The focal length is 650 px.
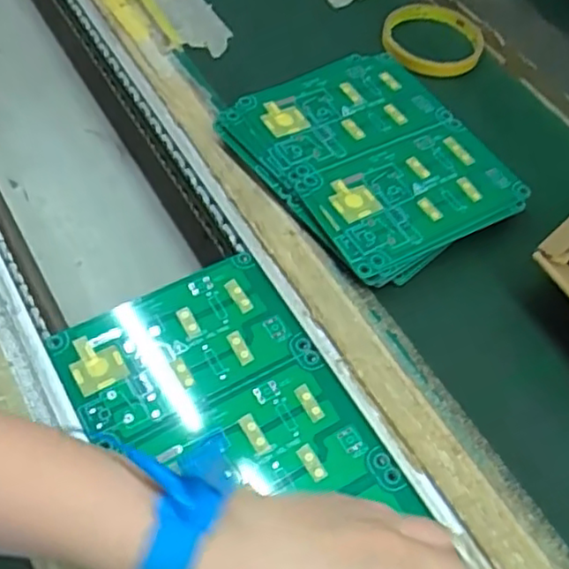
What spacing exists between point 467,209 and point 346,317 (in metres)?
0.111

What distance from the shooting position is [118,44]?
53.9 centimetres

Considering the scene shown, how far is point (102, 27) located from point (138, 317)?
11.19 inches

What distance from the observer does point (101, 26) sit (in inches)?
21.95

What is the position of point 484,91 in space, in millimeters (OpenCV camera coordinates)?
(161, -155, 521)

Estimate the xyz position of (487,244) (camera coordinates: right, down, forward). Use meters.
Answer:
(0.134, -0.026, 0.422)

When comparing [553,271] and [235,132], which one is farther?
[235,132]

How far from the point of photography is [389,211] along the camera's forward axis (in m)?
0.414

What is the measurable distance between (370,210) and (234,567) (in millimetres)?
241

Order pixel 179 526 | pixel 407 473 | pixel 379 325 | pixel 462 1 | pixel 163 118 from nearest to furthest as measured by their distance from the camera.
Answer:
1. pixel 179 526
2. pixel 407 473
3. pixel 379 325
4. pixel 163 118
5. pixel 462 1

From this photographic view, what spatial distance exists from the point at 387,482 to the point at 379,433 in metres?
0.027

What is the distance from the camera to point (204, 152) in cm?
46.7

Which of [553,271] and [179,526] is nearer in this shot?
[179,526]

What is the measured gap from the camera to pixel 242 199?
443 mm

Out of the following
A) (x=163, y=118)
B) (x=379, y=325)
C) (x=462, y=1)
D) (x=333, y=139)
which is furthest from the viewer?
(x=462, y=1)

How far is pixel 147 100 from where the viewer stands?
1.675 ft

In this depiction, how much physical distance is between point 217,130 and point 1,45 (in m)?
0.387

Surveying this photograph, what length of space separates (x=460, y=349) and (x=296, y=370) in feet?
0.336

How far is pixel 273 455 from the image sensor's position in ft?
1.170

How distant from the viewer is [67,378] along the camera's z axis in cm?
38.0

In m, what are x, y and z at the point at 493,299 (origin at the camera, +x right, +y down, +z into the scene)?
(0.134, 0.010, 0.409)

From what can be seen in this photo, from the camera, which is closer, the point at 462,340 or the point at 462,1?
the point at 462,340

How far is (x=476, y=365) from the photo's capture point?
392 millimetres
